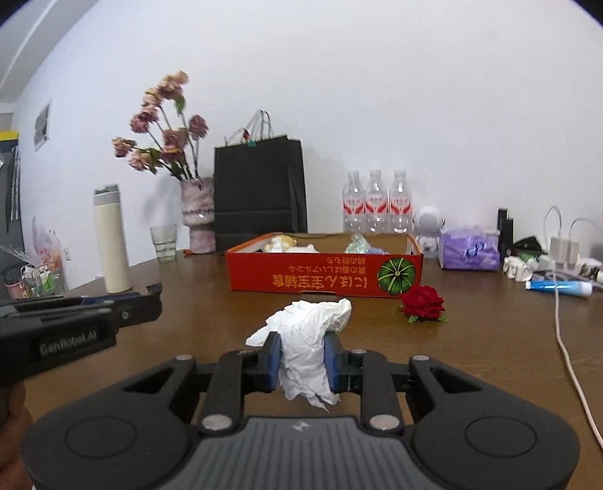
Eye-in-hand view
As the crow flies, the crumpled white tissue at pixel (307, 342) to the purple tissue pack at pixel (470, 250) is 0.547 m.
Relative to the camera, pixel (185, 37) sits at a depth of 0.866 m.
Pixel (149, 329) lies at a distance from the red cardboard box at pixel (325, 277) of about 0.277 m.
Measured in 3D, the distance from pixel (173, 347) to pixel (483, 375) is 0.343 m.
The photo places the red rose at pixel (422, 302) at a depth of 0.342 m.
